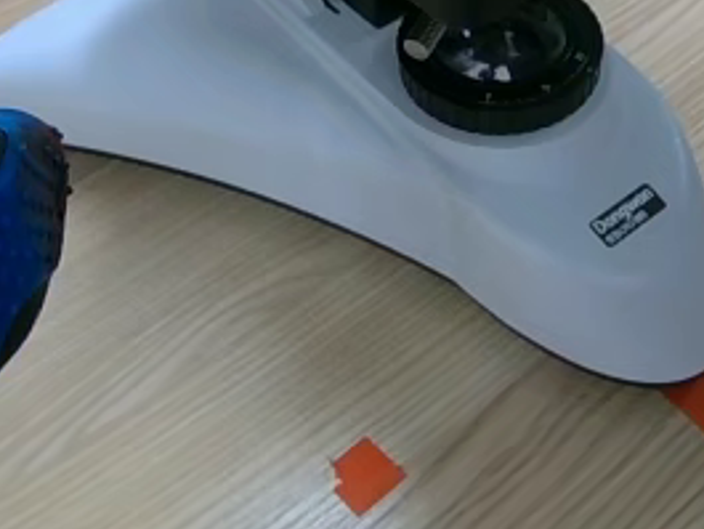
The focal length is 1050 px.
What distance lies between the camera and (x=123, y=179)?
0.423 m

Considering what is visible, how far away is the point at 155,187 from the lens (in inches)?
16.48

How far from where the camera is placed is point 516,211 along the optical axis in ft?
1.027

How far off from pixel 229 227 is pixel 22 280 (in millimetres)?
296

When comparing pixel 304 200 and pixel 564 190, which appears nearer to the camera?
pixel 564 190

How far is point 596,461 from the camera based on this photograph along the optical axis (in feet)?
1.088

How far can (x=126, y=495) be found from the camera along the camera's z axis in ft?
1.131

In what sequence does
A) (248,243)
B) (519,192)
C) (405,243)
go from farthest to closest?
(248,243) > (405,243) > (519,192)

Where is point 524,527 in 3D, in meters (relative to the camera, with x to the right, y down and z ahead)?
(0.053, 0.079, 0.322)

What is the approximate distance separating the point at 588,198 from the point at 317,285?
11.2cm

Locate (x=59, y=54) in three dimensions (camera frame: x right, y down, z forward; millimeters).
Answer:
(-111, -81, 399)

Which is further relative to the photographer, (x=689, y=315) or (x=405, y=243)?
(x=405, y=243)

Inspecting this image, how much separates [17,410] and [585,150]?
210 mm

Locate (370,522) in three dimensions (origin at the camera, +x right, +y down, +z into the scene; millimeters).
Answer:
(6, 79, 330)

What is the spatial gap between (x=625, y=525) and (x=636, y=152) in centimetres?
11.3

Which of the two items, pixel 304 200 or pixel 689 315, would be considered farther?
pixel 304 200

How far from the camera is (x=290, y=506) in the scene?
0.336 m

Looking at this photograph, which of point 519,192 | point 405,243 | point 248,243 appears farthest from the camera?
point 248,243

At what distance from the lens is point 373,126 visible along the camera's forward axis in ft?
1.123

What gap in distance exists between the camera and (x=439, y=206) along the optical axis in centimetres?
33.0

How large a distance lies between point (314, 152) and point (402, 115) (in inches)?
1.55

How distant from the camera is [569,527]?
0.321m

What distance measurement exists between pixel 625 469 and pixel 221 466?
0.421 feet
